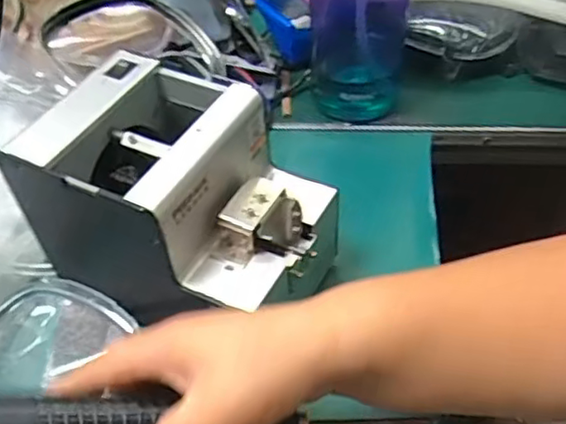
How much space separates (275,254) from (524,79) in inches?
15.49

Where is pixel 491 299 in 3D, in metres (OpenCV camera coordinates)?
(0.109, 0.046, 0.324)

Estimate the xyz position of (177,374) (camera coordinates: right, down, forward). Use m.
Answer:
(-0.050, 0.077, 0.290)

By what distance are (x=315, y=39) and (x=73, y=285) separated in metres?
0.344

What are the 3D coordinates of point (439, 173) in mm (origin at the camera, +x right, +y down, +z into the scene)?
(171, -40, 693)

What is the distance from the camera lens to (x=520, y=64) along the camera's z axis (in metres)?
0.666

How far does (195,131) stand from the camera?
396mm

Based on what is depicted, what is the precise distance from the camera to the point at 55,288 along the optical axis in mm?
472

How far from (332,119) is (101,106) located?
10.19 inches

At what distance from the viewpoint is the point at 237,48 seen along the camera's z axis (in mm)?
716

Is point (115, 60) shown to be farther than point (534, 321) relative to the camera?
Yes

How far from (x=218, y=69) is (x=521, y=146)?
30.9cm

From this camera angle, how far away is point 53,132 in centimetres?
44.1

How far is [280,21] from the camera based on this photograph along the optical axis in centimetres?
65.3

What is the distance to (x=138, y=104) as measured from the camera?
455 mm

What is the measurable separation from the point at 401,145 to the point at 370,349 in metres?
0.355

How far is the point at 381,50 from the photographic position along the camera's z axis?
0.647 meters

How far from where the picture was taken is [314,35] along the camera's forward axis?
657 mm

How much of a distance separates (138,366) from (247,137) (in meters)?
0.180

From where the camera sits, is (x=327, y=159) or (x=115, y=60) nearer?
(x=115, y=60)

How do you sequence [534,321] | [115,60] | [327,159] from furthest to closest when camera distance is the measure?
[327,159]
[115,60]
[534,321]

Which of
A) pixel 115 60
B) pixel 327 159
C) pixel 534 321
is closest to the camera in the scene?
pixel 534 321

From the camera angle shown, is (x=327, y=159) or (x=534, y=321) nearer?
(x=534, y=321)
